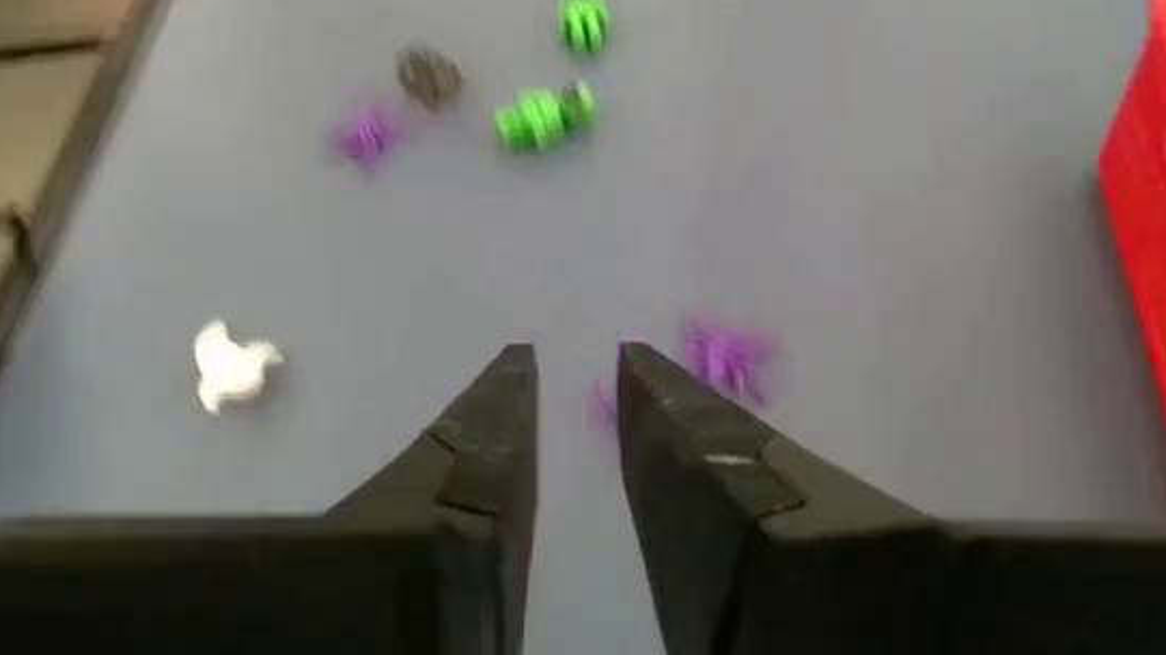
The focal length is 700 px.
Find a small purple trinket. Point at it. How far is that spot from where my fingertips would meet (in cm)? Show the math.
Where the fingertips would meet: at (576, 383), depth: about 10.9 cm
Small purple trinket: at (367, 136), depth: about 26.8 cm
Ahead = object depth - fingertip depth = 26.8 - 10.9 = 15.9 cm
Right of the fingertips: about -6.4 cm
Down from the fingertips: about -6.7 cm
Total distance = sqrt(ahead^2 + right^2 + down^2) = sqrt(15.9^2 + (-6.4)^2 + (-6.7)^2) = 18.4 cm
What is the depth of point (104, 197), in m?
0.276
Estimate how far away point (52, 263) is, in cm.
26.1
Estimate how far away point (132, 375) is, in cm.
22.8
